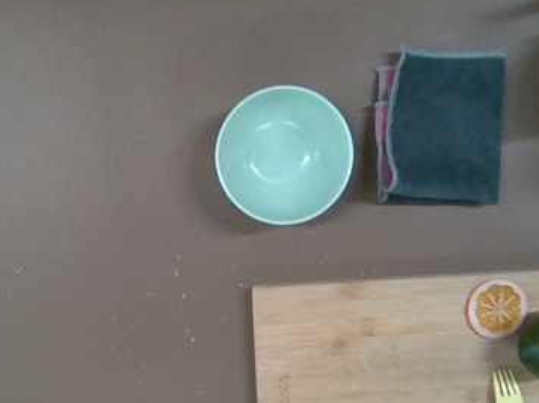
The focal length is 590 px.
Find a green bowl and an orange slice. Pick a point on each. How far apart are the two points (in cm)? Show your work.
Green bowl: at (283, 150), depth ~ 54.8 cm
Orange slice: at (498, 301), depth ~ 55.7 cm
Gap in the image plane ~ 25.3 cm
Depth gap = 55.7 - 54.8 = 0.9 cm
Total distance = sqrt(gap in the image plane**2 + depth gap**2) = sqrt(25.3**2 + 0.9**2) = 25.3 cm
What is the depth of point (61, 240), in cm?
57.9
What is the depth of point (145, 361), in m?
0.59
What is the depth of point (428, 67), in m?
0.54
